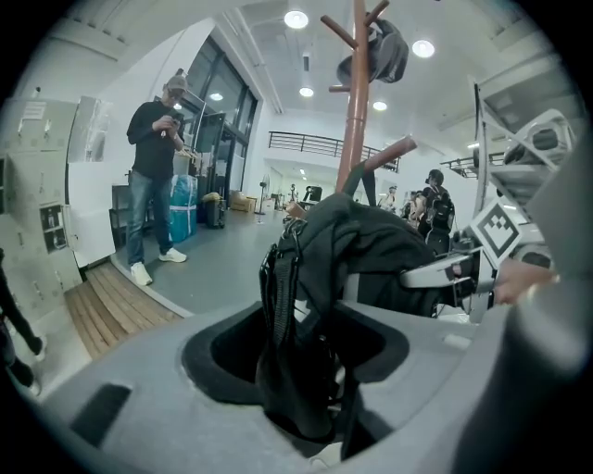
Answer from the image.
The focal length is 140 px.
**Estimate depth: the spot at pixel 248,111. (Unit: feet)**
13.4

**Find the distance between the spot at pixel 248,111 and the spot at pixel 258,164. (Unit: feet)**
6.9

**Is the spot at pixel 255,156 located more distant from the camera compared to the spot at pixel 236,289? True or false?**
True

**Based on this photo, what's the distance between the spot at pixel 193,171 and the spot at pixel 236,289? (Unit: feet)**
10.2

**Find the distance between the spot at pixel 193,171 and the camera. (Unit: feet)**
8.7

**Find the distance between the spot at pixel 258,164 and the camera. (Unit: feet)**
17.0

